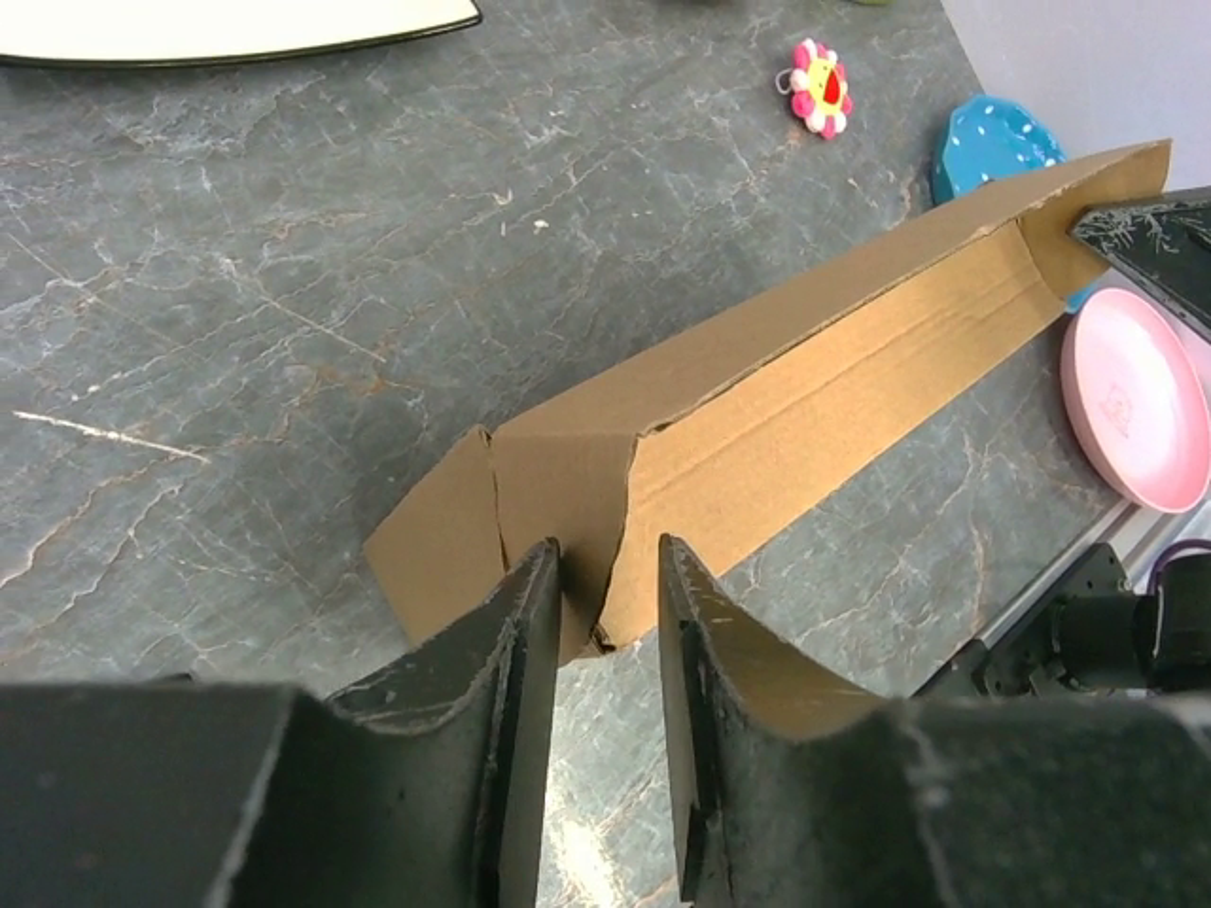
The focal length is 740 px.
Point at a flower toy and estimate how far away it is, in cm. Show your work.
Position in the image: (822, 99)
Edge pixels: (807, 40), (830, 137)
Span in the image = √((830 − 807)² + (137 − 40)²) = 100 px
Actual span ≈ 6.8 cm
Depth = focal length × actual span ÷ span in the image = 740 × 6.8 ÷ 100 = 50.3 cm
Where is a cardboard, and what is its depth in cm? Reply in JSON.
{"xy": [712, 436], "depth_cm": 20.2}
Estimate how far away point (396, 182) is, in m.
0.375
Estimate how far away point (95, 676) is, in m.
0.274
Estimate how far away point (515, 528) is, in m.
0.189
